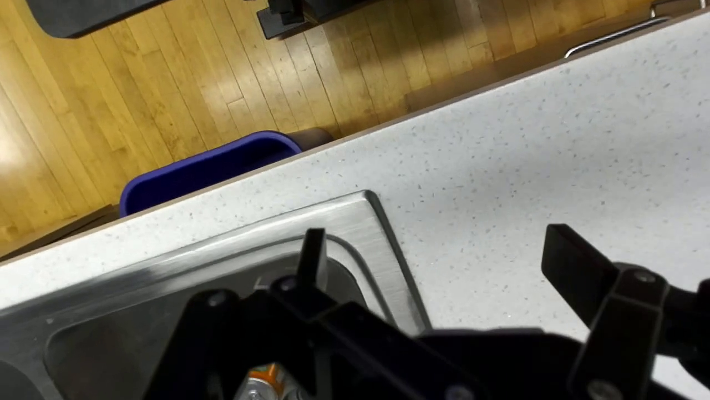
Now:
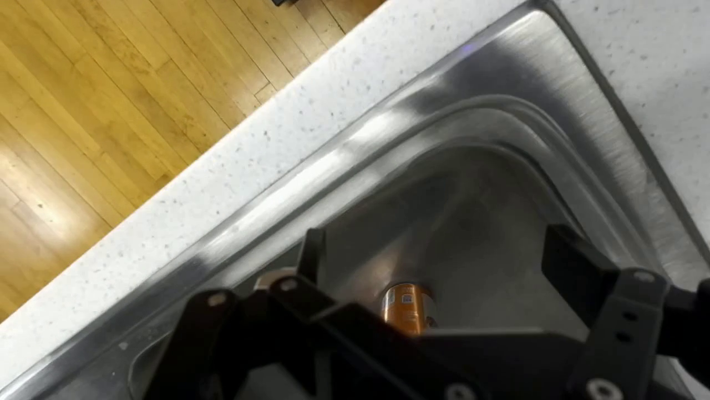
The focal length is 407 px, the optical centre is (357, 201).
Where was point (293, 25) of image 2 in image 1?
[278, 57]
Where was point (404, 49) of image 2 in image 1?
[287, 193]
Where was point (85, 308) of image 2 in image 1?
[29, 288]
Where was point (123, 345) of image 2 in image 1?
[49, 321]
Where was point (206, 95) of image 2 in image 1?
[182, 90]
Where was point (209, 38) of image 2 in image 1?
[200, 44]
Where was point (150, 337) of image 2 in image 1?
[71, 320]
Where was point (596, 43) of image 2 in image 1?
[396, 224]
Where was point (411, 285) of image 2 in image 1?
hidden
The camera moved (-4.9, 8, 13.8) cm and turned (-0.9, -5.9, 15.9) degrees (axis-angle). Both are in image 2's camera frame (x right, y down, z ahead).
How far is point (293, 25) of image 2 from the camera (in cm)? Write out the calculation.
Same point in image 1: (278, 57)
Lens distortion: small
With the camera's turn undone = (278, 57) rotated by (0.9, 5.9, -15.9) degrees = (283, 74)
Shift in y = 74 - 25 = 49 px
Pixels from centre = 74 - 201 = -127 px
Depth = (focal length * move down - pixels from centre * move ahead) / shift = (407 * 8 - (-127) * 13.8) / 49 = (3256 - (-1752.6)) / 49 = 5008.6 / 49 = 102.2 cm
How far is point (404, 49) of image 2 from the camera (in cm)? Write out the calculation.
Same point in image 1: (287, 193)
Lens distortion: small
With the camera's turn undone = (287, 193) rotated by (0.9, 5.9, -15.9) degrees = (329, 200)
Shift in y = 200 - 49 = 151 px
Pixels from centre = 200 - 201 = -1 px
Depth = (focal length * move down - pixels from centre * move ahead) / shift = (407 * 8 - (-1) * 13.8) / 151 = (3256 - (-13.8)) / 151 = 3269.8 / 151 = 21.7 cm
